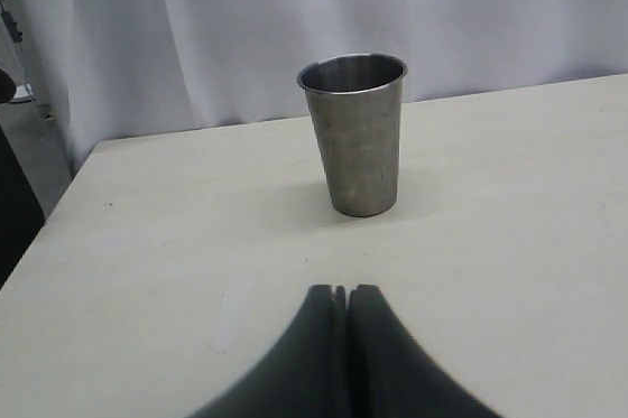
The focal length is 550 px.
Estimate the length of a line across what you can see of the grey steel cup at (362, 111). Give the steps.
Physical size: about 13.8 cm
Endpoints: (346, 55), (389, 207)
Apparent size = sqrt((389 - 346)^2 + (207 - 55)^2) = 158 px
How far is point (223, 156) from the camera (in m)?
0.611
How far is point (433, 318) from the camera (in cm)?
37.1
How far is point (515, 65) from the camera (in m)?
0.685
